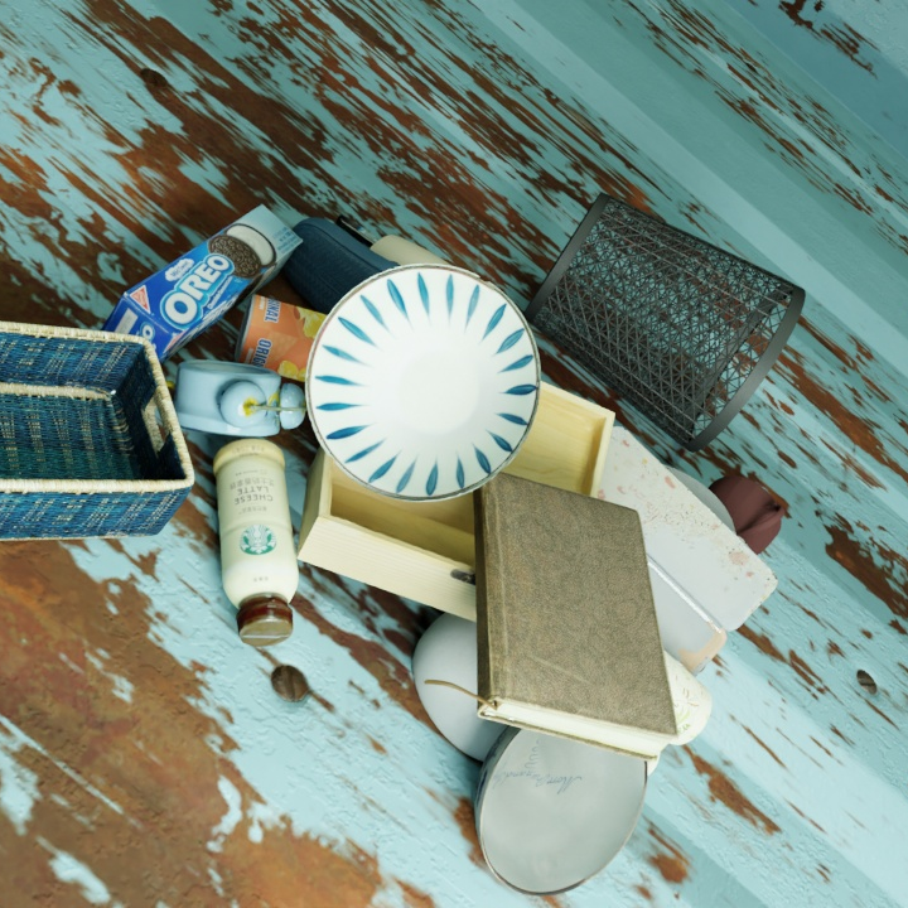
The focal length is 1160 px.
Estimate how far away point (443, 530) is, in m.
0.912
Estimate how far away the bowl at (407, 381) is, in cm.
88.3
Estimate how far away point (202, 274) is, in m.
0.995
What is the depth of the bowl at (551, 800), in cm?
85.7
